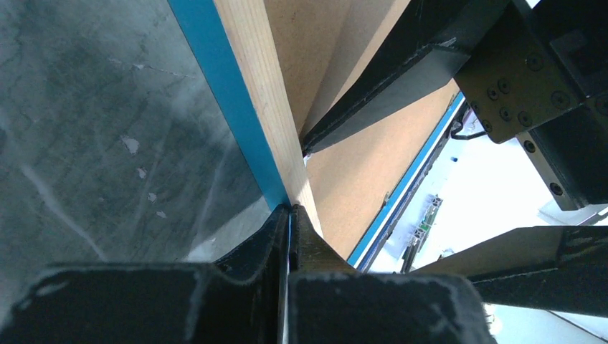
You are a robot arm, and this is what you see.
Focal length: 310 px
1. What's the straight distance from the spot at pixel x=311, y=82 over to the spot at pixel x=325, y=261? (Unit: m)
0.084m
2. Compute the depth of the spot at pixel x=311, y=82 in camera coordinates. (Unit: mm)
136mm
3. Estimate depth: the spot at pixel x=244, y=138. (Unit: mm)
116mm
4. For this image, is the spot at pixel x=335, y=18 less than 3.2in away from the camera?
No
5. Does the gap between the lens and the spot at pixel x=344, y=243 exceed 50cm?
No
